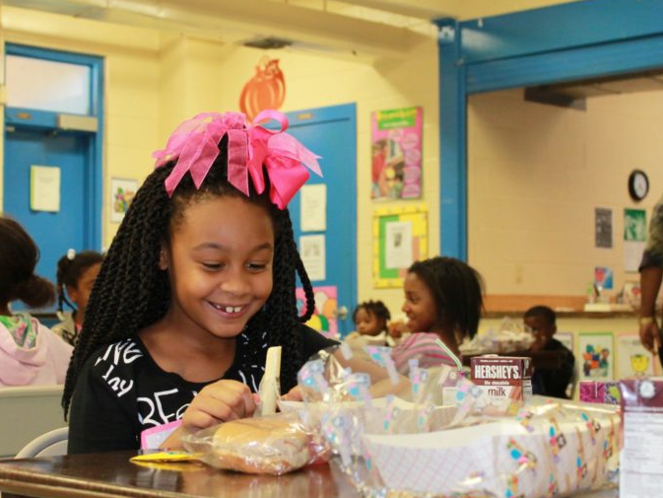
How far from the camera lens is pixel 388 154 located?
6.89 metres

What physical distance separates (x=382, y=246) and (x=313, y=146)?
888 millimetres

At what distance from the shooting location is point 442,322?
3983 millimetres

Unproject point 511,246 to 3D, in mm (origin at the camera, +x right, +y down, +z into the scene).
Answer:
(1015, -17, 6822)

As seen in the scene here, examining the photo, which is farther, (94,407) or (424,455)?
(94,407)

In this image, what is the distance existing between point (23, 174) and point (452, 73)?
2713 millimetres

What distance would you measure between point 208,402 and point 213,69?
6.83 m

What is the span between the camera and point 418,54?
269 inches

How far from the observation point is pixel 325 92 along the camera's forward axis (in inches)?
290

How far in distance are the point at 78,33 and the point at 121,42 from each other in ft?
1.18

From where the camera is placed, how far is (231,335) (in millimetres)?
1688

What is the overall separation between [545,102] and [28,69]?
3128 mm

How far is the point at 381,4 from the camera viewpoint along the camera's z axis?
632cm

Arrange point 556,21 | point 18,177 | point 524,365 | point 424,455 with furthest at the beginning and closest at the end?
point 18,177 > point 556,21 > point 524,365 > point 424,455

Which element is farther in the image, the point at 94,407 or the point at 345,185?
the point at 345,185

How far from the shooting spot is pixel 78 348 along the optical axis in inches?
67.6

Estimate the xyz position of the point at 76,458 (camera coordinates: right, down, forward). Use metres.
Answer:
(-0.28, 0.23, 1.30)

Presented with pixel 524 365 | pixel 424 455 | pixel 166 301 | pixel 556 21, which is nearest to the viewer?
pixel 424 455

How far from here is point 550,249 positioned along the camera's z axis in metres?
7.11

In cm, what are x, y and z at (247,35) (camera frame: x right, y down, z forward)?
(-44, -112, 630)

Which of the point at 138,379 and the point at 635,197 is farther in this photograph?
the point at 635,197

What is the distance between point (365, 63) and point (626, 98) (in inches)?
75.7

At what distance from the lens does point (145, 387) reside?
1.62m
